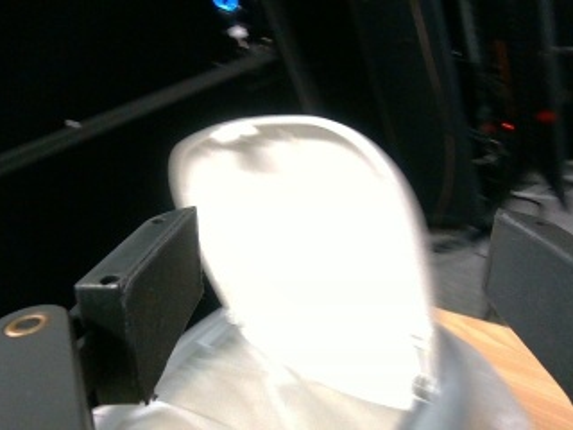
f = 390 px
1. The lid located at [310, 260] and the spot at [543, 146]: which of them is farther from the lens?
the spot at [543, 146]
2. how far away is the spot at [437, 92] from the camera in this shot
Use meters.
1.39 metres
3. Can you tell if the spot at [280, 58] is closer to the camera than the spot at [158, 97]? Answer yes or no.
no
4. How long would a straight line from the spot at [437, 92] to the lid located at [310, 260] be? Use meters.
1.39 metres
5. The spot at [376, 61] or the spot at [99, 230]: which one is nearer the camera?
the spot at [99, 230]
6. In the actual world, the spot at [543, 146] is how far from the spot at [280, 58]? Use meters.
1.12 metres
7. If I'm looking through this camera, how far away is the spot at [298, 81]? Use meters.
1.45 metres
